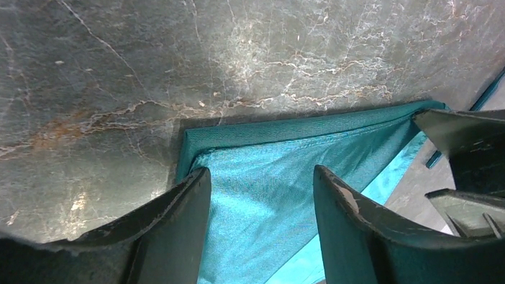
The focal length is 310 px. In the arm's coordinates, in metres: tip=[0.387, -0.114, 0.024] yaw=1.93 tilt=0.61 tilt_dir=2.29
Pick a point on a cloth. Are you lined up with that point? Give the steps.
Cloth: at (262, 259)
Spot straight below the gripper: (248, 158)
Gap right in the picture ≈ 0.009 m
Gap up in the picture ≈ -0.108 m
Picture right, in the arm's axes = (cos(yaw), sin(yaw)) = (cos(1.93), sin(1.93)) = (-0.352, 0.936)
Picture up, in the arm's axes = (-sin(yaw), cos(yaw)) = (-0.936, -0.352)
Move = gap right · picture right + gap up · picture up = 0.009 · (-0.352, 0.936) + (-0.108) · (-0.936, -0.352) = (0.098, 0.046) m
Target = tip + move = (0.387, -0.114) + (0.098, 0.046) = (0.485, -0.068) m
Distance to move = √(0.098² + 0.046²) = 0.108 m
Lined up (within 0.02 m)? 0.108 ≥ 0.02, so no
